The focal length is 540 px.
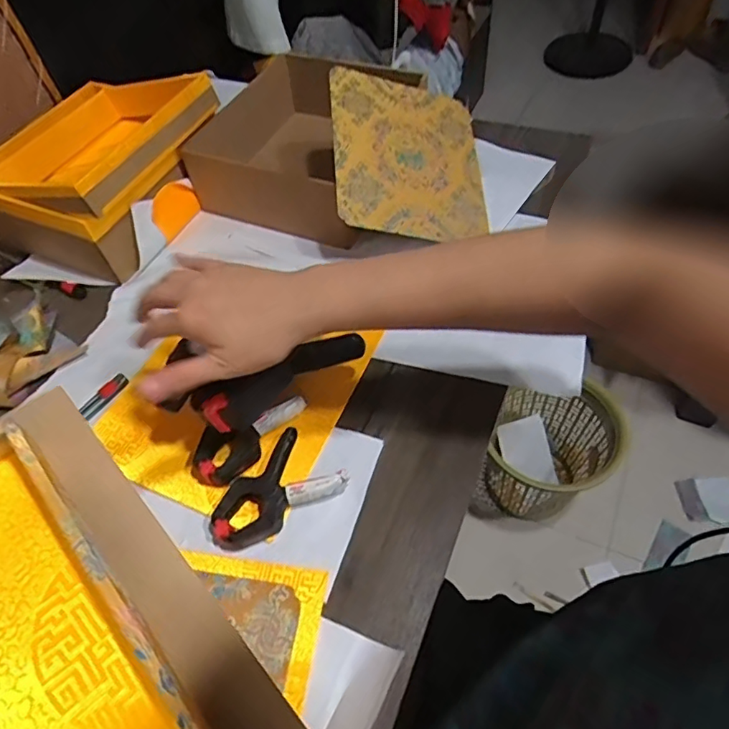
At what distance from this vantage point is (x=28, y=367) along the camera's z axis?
567mm

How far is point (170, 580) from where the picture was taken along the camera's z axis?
241mm

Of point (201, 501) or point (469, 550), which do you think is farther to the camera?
point (469, 550)

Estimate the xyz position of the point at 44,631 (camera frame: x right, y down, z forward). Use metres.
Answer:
(-0.128, 0.107, 0.217)

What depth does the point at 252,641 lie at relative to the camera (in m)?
0.408

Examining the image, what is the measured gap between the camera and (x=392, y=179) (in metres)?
0.614

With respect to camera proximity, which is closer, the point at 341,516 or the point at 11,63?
the point at 341,516

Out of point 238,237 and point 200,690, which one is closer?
point 200,690

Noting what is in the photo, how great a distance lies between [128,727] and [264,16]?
119.0 centimetres

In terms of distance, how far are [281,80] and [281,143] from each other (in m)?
0.115

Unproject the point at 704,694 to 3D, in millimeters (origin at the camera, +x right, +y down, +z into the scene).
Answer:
(130, 126, 206)

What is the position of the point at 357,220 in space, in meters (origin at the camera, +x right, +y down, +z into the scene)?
(-0.007, -0.153, 0.575)

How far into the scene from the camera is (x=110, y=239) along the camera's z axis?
0.621 metres

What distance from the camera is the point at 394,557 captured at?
0.445m

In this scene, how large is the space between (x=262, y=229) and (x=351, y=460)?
355 mm

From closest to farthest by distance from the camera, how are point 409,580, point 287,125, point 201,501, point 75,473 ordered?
point 75,473 → point 409,580 → point 201,501 → point 287,125

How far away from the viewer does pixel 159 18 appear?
47.49 inches

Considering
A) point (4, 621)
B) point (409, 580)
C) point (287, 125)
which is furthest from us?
point (287, 125)

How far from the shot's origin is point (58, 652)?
215 millimetres

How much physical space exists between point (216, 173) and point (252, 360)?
0.399 m

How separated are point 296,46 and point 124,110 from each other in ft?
1.645

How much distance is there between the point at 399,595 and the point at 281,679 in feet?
0.345

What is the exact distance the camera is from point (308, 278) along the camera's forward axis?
1.245 ft
